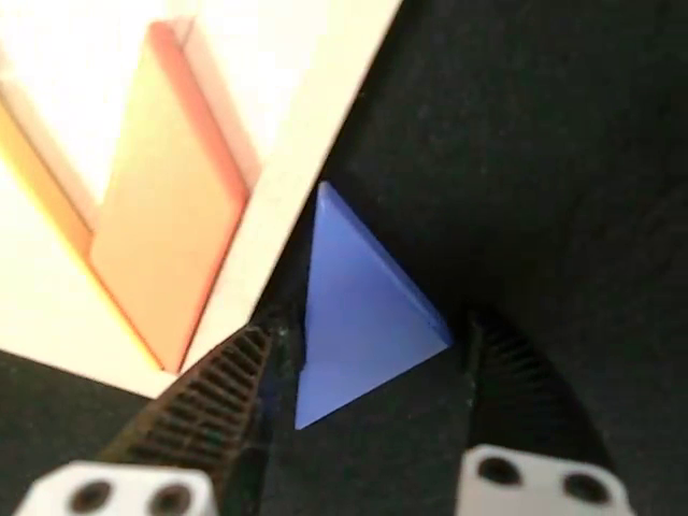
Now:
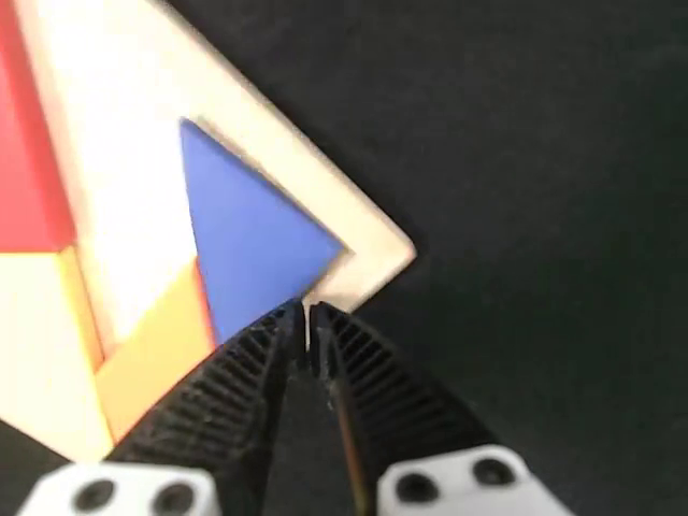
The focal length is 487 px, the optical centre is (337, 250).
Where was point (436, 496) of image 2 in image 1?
on the gripper
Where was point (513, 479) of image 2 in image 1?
on the gripper
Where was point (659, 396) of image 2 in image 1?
out of view
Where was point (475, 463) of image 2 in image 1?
on the gripper
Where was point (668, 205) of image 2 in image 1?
out of view
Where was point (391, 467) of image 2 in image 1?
on the gripper
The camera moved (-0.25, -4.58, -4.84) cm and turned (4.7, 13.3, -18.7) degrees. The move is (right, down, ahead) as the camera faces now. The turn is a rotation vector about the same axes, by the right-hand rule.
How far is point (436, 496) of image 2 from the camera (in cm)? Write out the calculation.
In image 1: it moves with the camera, so can't triangulate
Depth by eye ≈ 7.3 cm
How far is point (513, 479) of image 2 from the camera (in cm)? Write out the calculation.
In image 1: it moves with the camera, so can't triangulate
Depth by eye ≈ 7.6 cm
